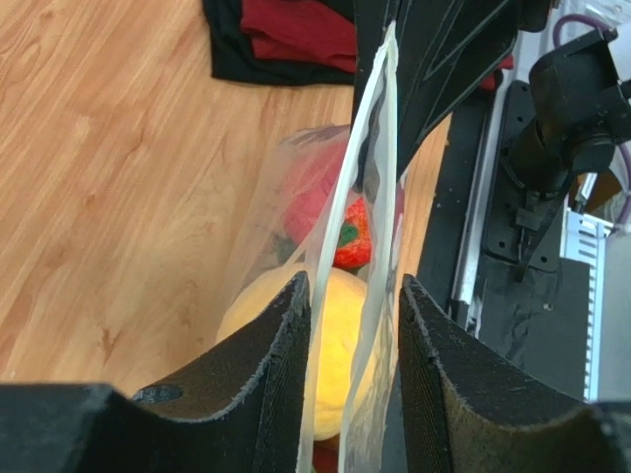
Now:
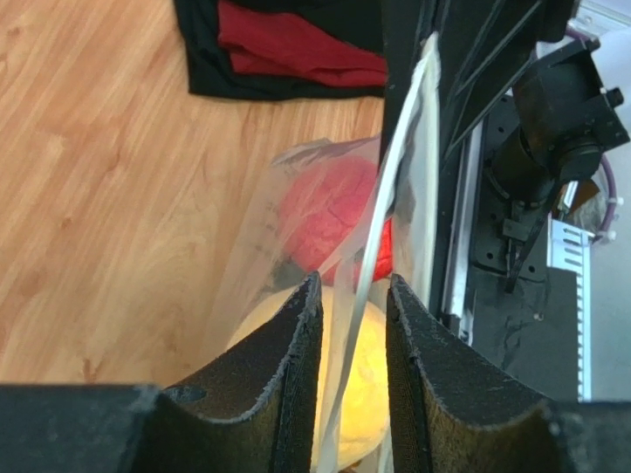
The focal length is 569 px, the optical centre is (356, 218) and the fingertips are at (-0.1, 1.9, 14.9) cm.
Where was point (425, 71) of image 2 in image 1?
[386, 56]
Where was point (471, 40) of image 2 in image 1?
[434, 28]
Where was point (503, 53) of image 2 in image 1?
[476, 41]
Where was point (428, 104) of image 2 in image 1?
[389, 88]
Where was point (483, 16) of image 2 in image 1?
[445, 4]
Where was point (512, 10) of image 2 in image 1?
[485, 0]
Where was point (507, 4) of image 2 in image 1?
out of view
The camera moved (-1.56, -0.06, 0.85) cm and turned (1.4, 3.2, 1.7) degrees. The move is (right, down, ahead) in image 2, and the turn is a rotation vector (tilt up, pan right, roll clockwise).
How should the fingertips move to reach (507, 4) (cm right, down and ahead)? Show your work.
Match in image 1: out of view, so can't triangulate
Depth ≈ 17.2 cm
Right of the camera = (x − centre x) × depth ÷ focal length = (507 − 356) × 17.2 ÷ 569 = 4.6 cm
Down from the camera = (y − centre y) × depth ÷ focal length = (4 − 218) × 17.2 ÷ 569 = -6.5 cm
Offset = (right, down, depth) − fingertips = (4.6, -6.5, 17.2) − (-0.1, 1.9, 14.9) = (4.7, -8.4, 2.3) cm
Would the fingertips close on that exact spot? no
